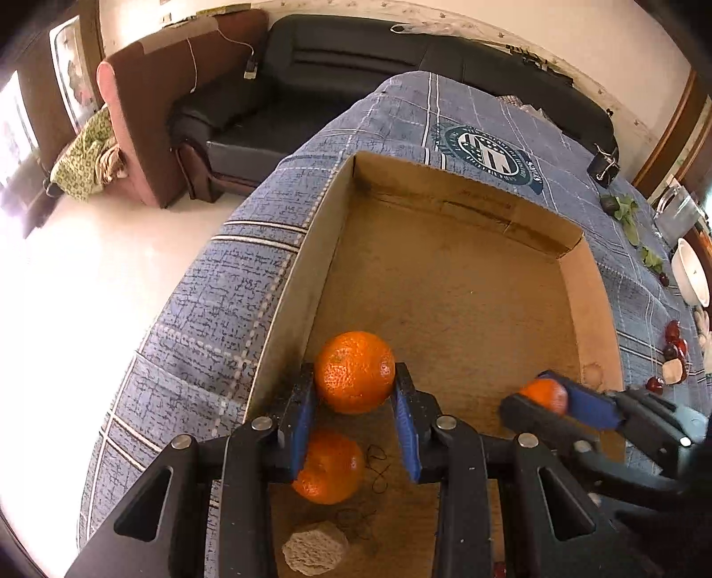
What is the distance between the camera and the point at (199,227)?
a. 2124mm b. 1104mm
b
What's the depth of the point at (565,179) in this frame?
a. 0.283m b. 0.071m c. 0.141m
a
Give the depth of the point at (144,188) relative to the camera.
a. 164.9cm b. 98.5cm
b
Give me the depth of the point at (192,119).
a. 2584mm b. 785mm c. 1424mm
b
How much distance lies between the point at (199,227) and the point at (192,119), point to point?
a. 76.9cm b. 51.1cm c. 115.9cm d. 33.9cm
b
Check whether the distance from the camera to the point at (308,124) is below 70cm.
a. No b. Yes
a
